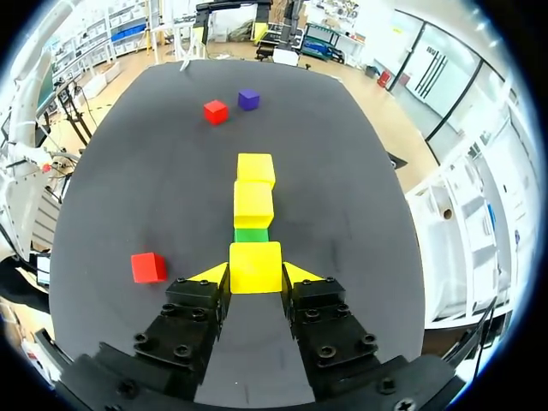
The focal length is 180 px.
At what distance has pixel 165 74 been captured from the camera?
37.2 cm

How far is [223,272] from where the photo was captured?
3.77 inches

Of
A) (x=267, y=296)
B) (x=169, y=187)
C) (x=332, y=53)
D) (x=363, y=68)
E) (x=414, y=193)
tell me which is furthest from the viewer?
(x=363, y=68)

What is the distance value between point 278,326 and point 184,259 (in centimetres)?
13.3

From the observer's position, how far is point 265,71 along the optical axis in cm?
42.7

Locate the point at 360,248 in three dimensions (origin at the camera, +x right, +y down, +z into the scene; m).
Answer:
(0.138, 0.069, 0.222)

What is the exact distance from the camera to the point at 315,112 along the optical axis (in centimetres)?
35.1

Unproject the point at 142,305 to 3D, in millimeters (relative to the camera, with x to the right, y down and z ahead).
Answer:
(-141, 125, 151)

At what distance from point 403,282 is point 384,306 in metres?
0.057

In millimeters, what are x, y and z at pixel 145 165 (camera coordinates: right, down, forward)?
(-180, -52, 234)

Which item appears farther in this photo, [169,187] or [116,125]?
[116,125]

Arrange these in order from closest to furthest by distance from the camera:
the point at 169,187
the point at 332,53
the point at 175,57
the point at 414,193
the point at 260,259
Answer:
the point at 260,259 < the point at 169,187 < the point at 414,193 < the point at 175,57 < the point at 332,53

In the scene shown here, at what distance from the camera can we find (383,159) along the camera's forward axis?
31.7 centimetres

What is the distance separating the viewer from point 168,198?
0.218m

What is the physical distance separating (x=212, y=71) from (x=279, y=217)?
0.439 metres

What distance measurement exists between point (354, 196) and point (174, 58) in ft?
11.188

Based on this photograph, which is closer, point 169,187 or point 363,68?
point 169,187

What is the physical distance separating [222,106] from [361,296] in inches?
14.30

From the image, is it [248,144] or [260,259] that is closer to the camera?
[260,259]

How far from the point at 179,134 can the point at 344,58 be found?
4286 millimetres

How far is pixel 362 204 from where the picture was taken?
25.6 centimetres

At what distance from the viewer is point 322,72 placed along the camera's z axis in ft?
7.399

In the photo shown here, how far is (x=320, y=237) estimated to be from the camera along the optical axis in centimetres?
22.3
